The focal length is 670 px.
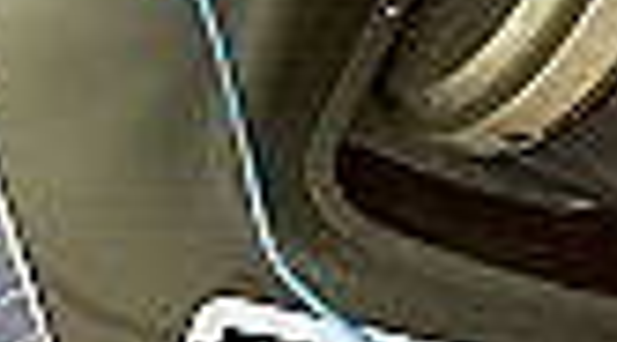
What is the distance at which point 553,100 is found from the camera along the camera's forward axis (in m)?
0.18

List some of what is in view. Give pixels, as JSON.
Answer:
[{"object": "blue cable", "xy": [234, 115]}]

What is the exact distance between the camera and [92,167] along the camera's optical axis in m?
0.24

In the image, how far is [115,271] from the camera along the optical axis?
0.847 ft

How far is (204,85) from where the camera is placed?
23.7 centimetres

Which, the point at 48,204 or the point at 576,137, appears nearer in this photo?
the point at 576,137

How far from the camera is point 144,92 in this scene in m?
0.23

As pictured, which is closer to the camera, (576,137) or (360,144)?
(576,137)

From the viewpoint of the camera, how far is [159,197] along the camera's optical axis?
250 millimetres

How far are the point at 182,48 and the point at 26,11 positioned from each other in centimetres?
5.3

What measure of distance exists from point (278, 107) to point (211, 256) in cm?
6.7

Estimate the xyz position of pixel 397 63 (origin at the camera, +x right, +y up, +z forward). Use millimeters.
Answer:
(29, 36, 222)

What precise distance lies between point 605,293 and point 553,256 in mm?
25

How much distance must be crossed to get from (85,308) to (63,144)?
0.230ft

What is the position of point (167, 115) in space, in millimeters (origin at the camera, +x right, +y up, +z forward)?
(-52, 20, 238)

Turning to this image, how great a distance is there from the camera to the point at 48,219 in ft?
0.80

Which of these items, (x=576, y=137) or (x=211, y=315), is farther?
(x=211, y=315)

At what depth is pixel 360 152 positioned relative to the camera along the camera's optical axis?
0.980 feet
